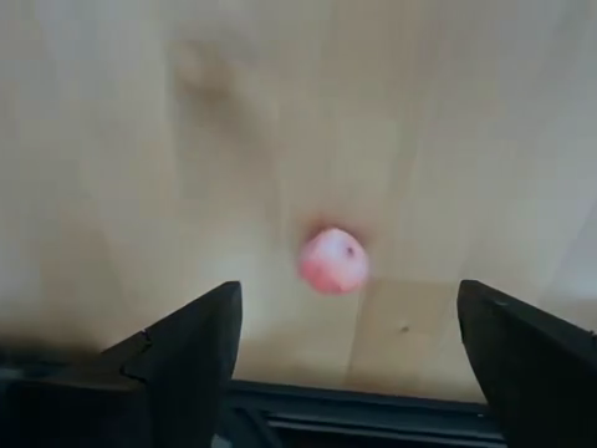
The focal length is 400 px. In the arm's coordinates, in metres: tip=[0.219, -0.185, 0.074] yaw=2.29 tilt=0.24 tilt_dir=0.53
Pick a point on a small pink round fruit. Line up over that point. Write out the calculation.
Small pink round fruit: at (332, 263)
Going straight down, the gripper lands at: (333, 158)
Offset right in the image ≈ 0.002 m
Offset up in the image ≈ -0.057 m
Image right, in the arm's axes = (cos(yaw), sin(yaw)) = (cos(2.29), sin(2.29)) = (-0.659, 0.752)
Image up, in the arm's axes = (-sin(yaw), cos(yaw)) = (-0.752, -0.659)
Move = offset right × image right + offset up × image up = 0.002 × (-0.659, 0.752) + (-0.057) × (-0.752, -0.659) = (0.042, 0.039) m
Target = tip + move = (0.219, -0.185) + (0.042, 0.039) = (0.261, -0.146) m
Length of the move = √(0.042² + 0.039²) = 0.057 m
Lined up to begin with (within 0.02 m)? 0.057 ≥ 0.02, so no
